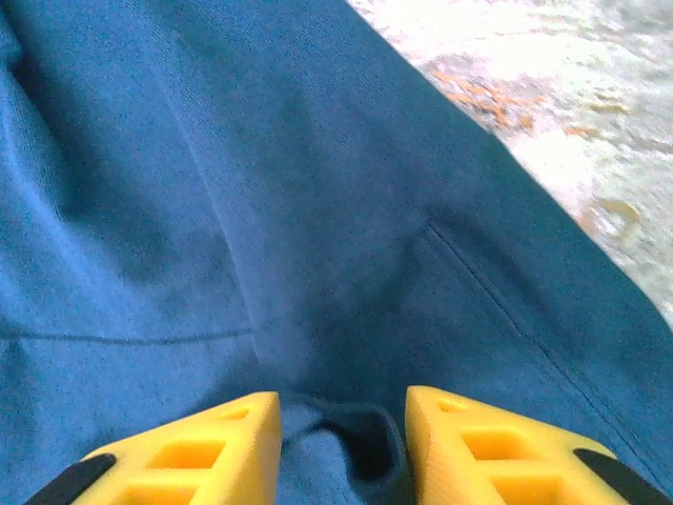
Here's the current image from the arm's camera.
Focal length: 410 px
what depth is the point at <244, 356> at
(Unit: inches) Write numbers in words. five inches
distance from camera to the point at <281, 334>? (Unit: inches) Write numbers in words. five inches
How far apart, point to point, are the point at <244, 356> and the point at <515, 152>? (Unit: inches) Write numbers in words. four inches
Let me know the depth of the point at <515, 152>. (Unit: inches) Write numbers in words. four inches
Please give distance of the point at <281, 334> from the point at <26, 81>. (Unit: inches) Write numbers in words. four inches
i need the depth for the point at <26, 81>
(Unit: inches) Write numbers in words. five inches
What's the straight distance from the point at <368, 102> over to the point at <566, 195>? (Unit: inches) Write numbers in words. two inches
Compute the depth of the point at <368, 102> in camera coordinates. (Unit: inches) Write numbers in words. four inches
